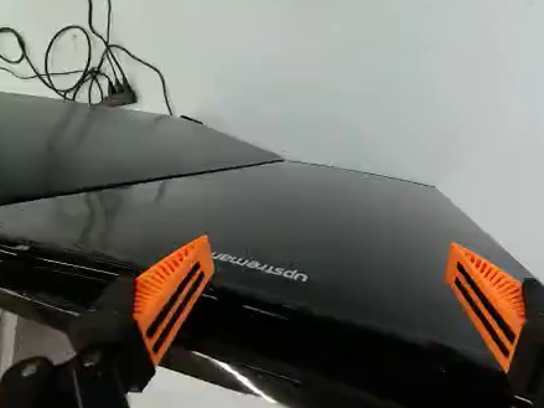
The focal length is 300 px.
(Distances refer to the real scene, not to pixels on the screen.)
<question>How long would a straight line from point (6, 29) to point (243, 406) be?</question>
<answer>approximately 174.9 cm</answer>
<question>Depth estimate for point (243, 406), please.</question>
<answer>approximately 120.0 cm</answer>
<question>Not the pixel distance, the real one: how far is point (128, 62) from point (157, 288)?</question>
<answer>approximately 120.9 cm</answer>
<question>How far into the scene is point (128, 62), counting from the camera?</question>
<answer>approximately 113.2 cm</answer>
